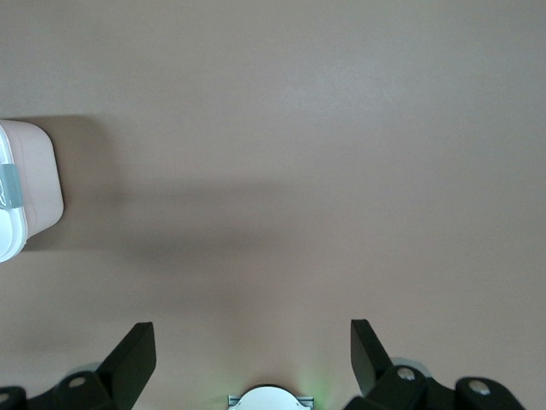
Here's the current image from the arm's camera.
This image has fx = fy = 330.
[request] Between the spot at pixel x=65, y=183 and the spot at pixel x=21, y=237, which is further from where the shot was taken?
[reply] The spot at pixel x=65, y=183 is further.
[request] Between the spot at pixel x=426, y=328 and the spot at pixel x=210, y=24, which is further from where the shot was taken?
[reply] The spot at pixel x=426, y=328 is further.
[request] Quick sanity check: the spot at pixel x=131, y=71 more than 100 cm out from the camera? Yes or no?
[reply] no
[request] How far are the spot at pixel x=65, y=183 and the spot at pixel x=131, y=71 from each other? A rough figure will do.
[reply] roughly 25 cm
[request] If you measured straight from the spot at pixel x=210, y=24 to the spot at pixel x=101, y=123 with a ruler, what would you get? A rough figure will do.
[reply] About 26 cm, straight-line.
[request] What depth would a depth sensor at the camera report for the spot at pixel x=98, y=126? A rough figure will do.
[reply] 60 cm or so.
[request] Estimate the distance from the camera to the spot at pixel x=101, y=123. A rough figure will do.
[reply] Roughly 60 cm.
[request] Measure the straight-line distance from the spot at pixel x=98, y=126 to the spot at pixel x=426, y=328. A rough figure will do.
[reply] I get 74 cm.
